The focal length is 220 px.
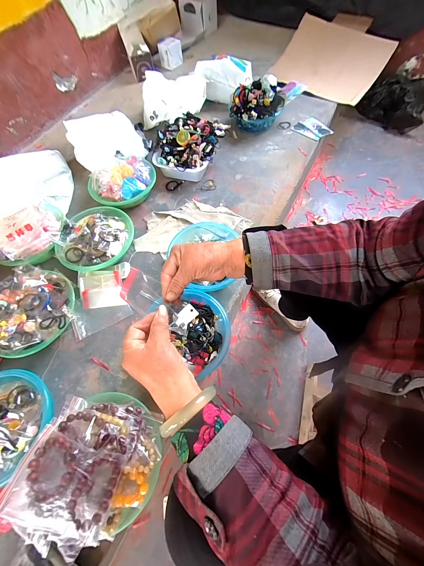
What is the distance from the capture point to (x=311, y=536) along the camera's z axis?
0.197 meters

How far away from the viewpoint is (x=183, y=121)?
83.4 centimetres

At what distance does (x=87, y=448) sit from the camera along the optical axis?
38.3 centimetres

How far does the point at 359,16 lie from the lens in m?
1.206

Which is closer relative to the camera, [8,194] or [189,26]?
[8,194]

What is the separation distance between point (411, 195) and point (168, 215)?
3.682 ft

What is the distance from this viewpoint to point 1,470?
465 millimetres

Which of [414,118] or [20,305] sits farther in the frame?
[414,118]

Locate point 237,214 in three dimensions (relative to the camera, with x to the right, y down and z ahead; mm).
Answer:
(91, -241, 794)

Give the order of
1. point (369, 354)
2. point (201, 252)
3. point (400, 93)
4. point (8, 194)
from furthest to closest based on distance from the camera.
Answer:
point (400, 93) > point (8, 194) > point (201, 252) > point (369, 354)

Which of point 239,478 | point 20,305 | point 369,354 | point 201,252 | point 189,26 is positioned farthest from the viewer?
point 189,26

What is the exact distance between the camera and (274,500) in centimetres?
20.9

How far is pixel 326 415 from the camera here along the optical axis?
34.4 cm

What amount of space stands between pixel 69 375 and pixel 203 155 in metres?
0.818

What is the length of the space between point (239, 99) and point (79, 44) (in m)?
0.920

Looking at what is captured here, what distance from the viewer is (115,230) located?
70.7 centimetres

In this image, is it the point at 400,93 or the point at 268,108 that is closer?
the point at 268,108

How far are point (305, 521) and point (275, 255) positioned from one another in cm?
27.9

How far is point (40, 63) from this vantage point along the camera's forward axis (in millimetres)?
1007

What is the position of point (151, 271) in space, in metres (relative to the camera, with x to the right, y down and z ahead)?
(-0.193, -0.036, 0.715)

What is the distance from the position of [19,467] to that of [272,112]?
1.270 meters

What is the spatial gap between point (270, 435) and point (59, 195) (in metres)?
1.124

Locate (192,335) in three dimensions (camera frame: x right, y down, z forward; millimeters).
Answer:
(-51, 133, 573)
